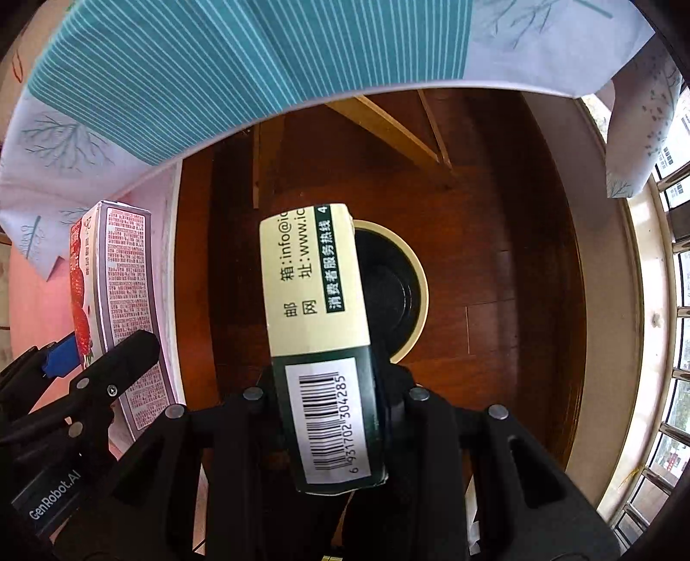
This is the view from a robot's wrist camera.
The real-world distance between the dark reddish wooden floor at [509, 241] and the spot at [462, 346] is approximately 0.290 m.
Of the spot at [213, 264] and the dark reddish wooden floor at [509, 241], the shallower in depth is the dark reddish wooden floor at [509, 241].
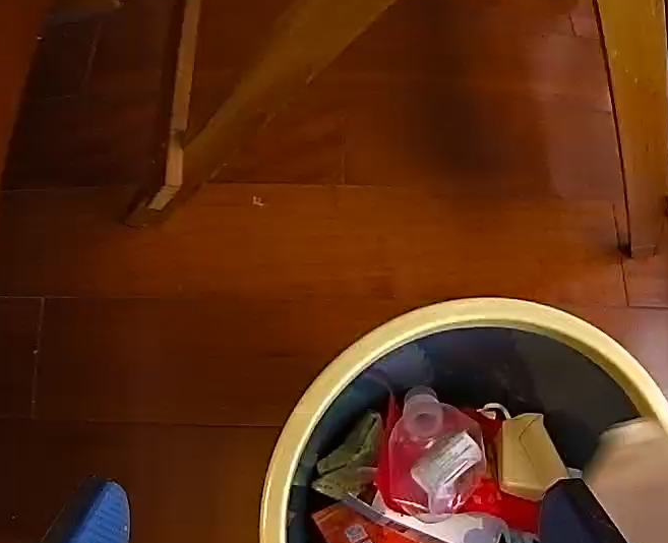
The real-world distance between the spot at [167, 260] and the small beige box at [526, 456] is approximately 0.363 m.
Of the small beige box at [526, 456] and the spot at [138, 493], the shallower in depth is the small beige box at [526, 456].
